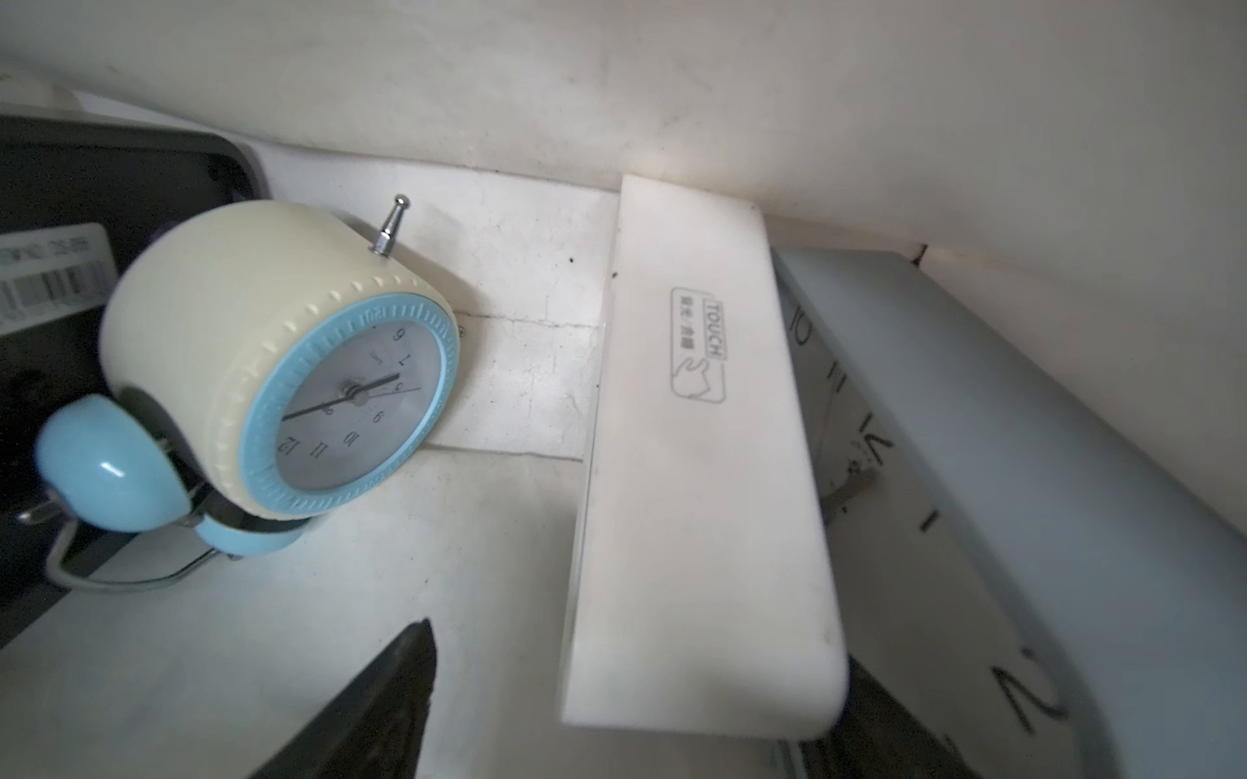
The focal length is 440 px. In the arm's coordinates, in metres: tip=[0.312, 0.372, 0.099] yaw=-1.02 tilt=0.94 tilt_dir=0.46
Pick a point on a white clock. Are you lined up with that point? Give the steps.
White clock: pixel (702, 472)
Going straight down, the gripper lands at: (611, 642)
Error right in the image: about 0.013 m
Error up in the image: about 0.027 m
Image right, in the arm's axes = (cos(yaw), sin(yaw)) = (cos(-1.02), sin(-1.02)) = (0.523, -0.852)
Image up, in the arm's axes = (-sin(yaw), cos(yaw)) = (0.852, 0.523)
Move = error right * image right + error up * image up = 0.013 * (0.523, -0.852) + 0.027 * (0.852, 0.523) = (0.030, 0.003) m
Target = tip + move = (0.312, 0.372) + (0.030, 0.003) = (0.342, 0.375) m
Distance to move = sqrt(0.030^2 + 0.003^2) = 0.030 m
Lined up (within 0.02 m)? 0.030 >= 0.02, so no
